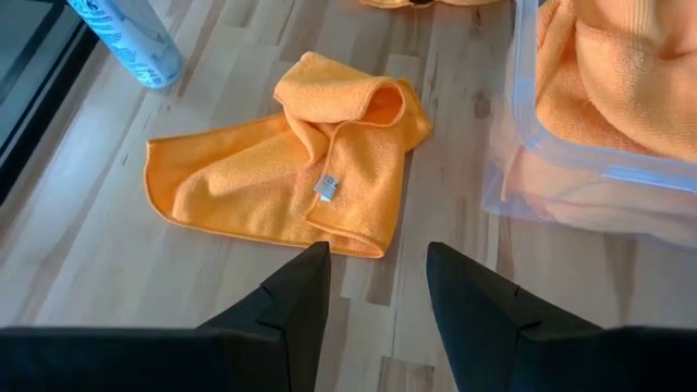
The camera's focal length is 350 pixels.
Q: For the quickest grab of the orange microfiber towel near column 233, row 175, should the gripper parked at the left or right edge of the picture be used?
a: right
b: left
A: b
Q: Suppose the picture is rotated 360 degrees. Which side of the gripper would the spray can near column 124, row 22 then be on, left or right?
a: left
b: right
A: a
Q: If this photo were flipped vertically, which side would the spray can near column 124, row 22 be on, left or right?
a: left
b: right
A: a
